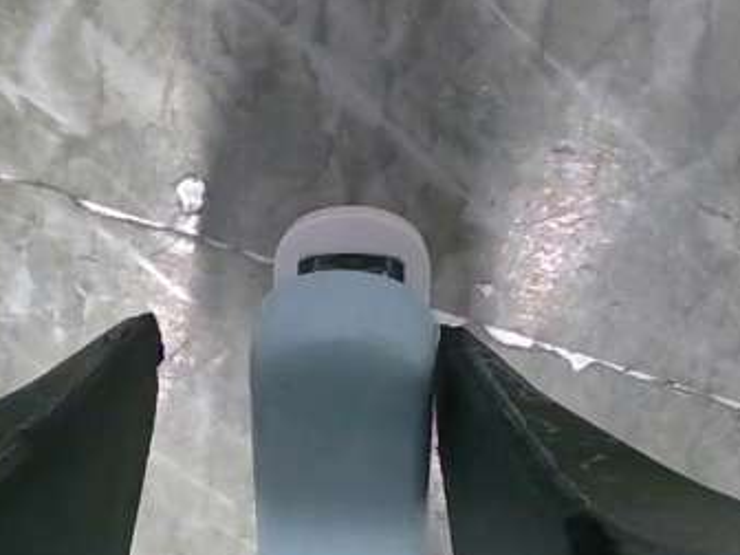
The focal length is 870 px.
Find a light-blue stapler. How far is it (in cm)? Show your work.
Location: (338, 476)
Endpoints: (253, 480), (425, 490)
Size in pixels = √((425 − 253)² + (490 − 480)²) = 172 px
Real size ≈ 2.7 cm
Distance = focal length × real size ÷ size in pixels = 870 × 2.7 ÷ 172 = 13.7 cm
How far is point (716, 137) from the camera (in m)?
0.159
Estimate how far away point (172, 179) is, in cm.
16.8
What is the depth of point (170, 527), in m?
0.194
